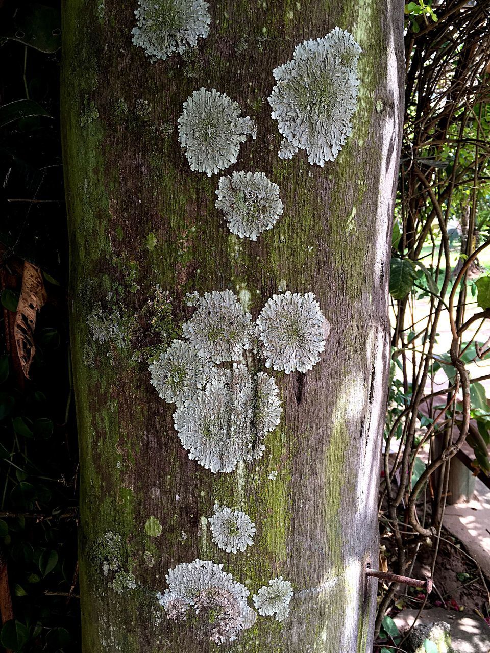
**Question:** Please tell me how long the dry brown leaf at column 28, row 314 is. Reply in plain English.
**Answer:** Along its longest axis, the dry brown leaf at column 28, row 314 measures 0.087 m.

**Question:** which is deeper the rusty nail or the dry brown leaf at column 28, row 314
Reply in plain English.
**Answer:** Measured from the camera, the farther of the rusty nail and the dry brown leaf at column 28, row 314 is the dry brown leaf.

